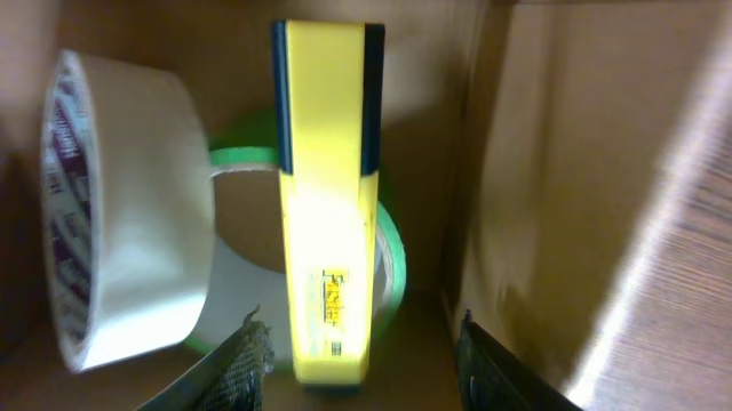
Could you figure out which of the spot at [262, 208] and the spot at [296, 171] is farther away? spot at [262, 208]
Report the depth value at the spot at [103, 191]. (Unit: centimetres) Just the number. 7.7
Find the real distance, not the image one, between the spot at [296, 171] and the spot at [220, 355]. (Unit: centimetres) Just the number. 4.1
Could you check which is nearer to the camera, the spot at [188, 56] or the spot at [251, 331]? spot at [251, 331]
What is the Euclidean distance between the spot at [188, 56] and the spot at [103, 191]? (Unit: centimetres) Just the number. 8.0
Where along the depth axis is the spot at [102, 316], counting from the camera? (Unit: centimetres) Just the number. 8.3
Roughly how far is the spot at [102, 316] from the spot at [251, 331] in the actual scene? (Unit: centimetres) Just the number. 3.4
The spot at [220, 355] closer than 3.6 cm to the lens? Return a boolean. False
